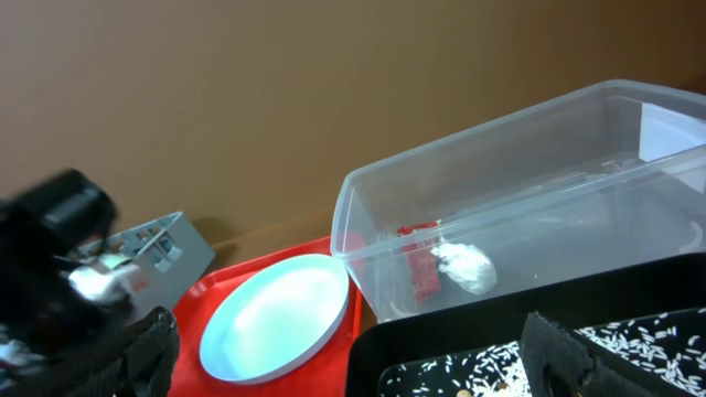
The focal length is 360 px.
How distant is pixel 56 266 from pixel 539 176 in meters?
0.488

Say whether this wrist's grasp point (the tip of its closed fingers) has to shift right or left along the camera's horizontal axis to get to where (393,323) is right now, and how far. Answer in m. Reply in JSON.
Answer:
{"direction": "right", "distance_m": 0.035}

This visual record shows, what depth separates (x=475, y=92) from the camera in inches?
21.63

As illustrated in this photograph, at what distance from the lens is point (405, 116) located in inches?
22.58

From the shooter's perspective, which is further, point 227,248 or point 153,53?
point 227,248

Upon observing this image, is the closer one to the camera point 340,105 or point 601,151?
point 601,151

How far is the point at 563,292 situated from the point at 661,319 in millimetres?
64

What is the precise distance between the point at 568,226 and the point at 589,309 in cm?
6.3

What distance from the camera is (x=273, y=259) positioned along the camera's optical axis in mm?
535

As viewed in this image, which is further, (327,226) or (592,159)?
(327,226)

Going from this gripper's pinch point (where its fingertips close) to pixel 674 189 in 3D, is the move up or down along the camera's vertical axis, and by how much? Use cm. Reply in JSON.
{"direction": "up", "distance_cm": 4.0}

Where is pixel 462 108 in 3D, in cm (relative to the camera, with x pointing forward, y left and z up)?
(56.2, -17.8, 13.9)

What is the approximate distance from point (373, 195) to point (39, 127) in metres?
0.629

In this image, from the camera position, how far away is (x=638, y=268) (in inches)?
9.70

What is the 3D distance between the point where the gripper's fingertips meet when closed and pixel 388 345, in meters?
0.220

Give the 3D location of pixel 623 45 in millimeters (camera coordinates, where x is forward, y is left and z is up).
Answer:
(506, -392, 217)

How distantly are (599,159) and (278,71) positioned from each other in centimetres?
45.2

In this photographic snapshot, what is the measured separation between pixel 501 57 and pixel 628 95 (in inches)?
8.36

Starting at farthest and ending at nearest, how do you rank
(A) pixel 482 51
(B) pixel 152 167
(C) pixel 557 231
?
(B) pixel 152 167 > (A) pixel 482 51 > (C) pixel 557 231

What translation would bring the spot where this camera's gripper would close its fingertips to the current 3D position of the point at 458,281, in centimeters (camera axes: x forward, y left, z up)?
(19.6, -8.9, -3.4)

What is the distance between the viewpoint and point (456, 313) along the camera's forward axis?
0.910ft

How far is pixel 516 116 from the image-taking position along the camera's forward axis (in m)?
0.397

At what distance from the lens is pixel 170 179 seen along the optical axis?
659mm

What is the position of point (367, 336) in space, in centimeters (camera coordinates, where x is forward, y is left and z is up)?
(28.9, -1.5, -11.3)

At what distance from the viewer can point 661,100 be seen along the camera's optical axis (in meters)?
0.311

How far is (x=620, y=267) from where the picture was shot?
27.7cm

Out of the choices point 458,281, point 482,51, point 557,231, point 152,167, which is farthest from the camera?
point 152,167
